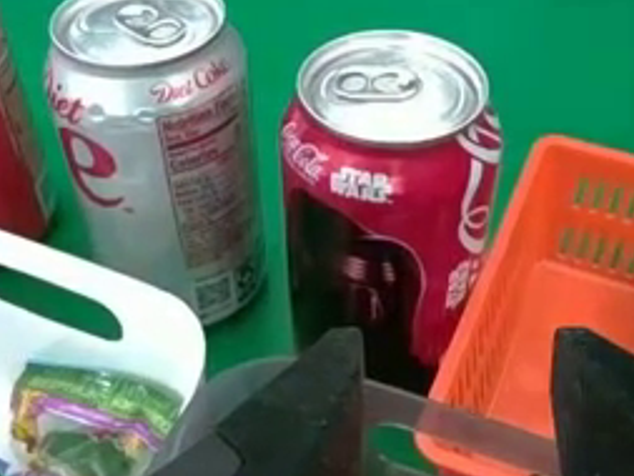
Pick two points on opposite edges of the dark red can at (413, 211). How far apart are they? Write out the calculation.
Actual span ≈ 6.1 cm
Edge pixels: (283, 187), (488, 225)
Apparent span = √((488 - 283)² + (225 - 187)²) = 208 px
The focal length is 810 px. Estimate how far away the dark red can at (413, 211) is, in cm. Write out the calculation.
Distance = focal length · actual span / apparent span = 810 · 6.1 / 208 = 23.8 cm
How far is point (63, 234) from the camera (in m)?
0.357
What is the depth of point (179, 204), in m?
0.267
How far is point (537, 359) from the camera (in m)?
0.311
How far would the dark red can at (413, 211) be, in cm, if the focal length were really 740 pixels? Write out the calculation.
Distance = focal length · actual span / apparent span = 740 · 6.1 / 208 = 21.7 cm
